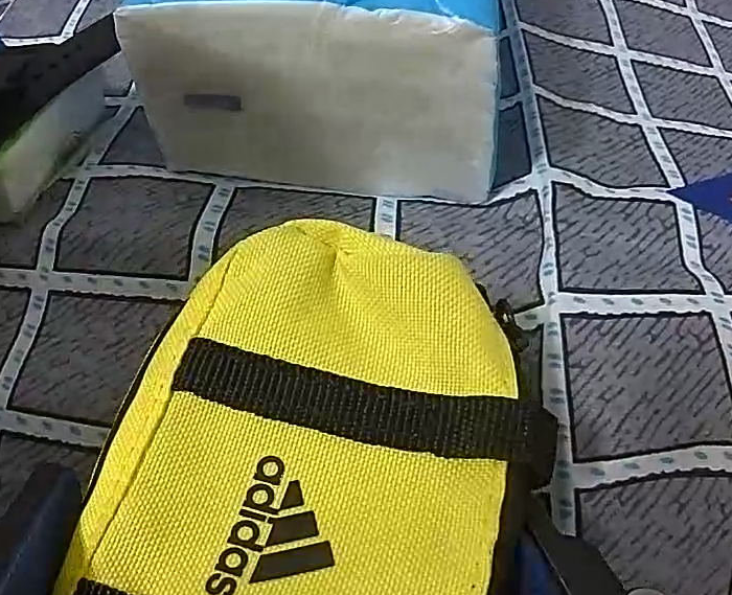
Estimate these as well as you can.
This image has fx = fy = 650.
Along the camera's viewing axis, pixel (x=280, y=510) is 95 millimeters out.
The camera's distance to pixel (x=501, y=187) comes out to 164 millimeters.
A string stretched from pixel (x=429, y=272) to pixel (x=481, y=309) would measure 12 millimeters.
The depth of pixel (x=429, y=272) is 118 millimeters.
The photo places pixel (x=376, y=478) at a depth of 99 millimeters.
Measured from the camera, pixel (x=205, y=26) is 130 millimeters away.
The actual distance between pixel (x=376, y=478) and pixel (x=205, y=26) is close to 101 millimeters.
